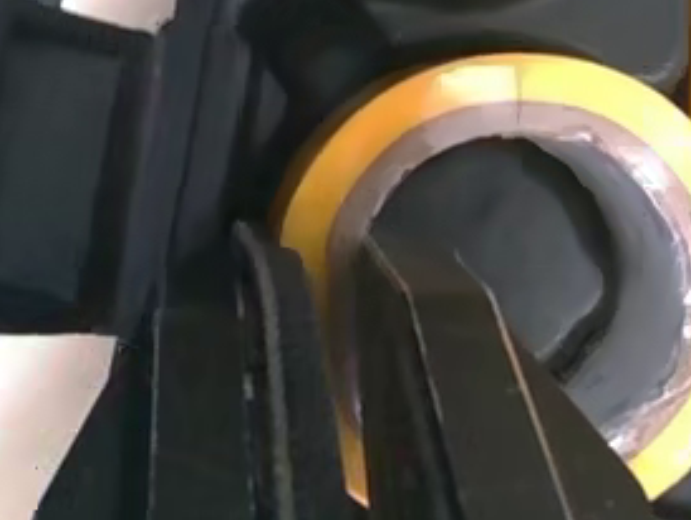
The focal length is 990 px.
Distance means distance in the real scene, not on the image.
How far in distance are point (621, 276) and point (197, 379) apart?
0.173 ft

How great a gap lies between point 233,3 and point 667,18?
4.7 cm

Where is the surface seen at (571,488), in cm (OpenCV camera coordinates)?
(1.4, 1.4, 6.6)

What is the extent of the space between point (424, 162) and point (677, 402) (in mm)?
33

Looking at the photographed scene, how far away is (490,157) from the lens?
0.339 feet

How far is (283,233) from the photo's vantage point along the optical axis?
0.097 metres

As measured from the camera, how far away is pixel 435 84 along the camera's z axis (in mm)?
94

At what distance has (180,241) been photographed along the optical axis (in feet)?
0.349

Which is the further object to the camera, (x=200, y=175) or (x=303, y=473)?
(x=200, y=175)

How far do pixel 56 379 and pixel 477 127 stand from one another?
2.76 inches

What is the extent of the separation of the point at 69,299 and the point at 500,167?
0.156 ft

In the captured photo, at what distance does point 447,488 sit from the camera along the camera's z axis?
6.5 cm

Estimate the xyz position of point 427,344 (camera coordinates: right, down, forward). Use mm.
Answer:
(6, 6, 74)

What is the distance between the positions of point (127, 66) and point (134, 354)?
0.038 m

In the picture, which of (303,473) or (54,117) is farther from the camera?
(54,117)

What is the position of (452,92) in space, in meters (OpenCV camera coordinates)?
(0.010, -0.016, 0.094)

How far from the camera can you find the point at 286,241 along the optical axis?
97 mm

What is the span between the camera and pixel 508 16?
0.359 feet

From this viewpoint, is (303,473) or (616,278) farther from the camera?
(616,278)

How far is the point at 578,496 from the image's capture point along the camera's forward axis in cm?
6.6

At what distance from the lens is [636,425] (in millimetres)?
100
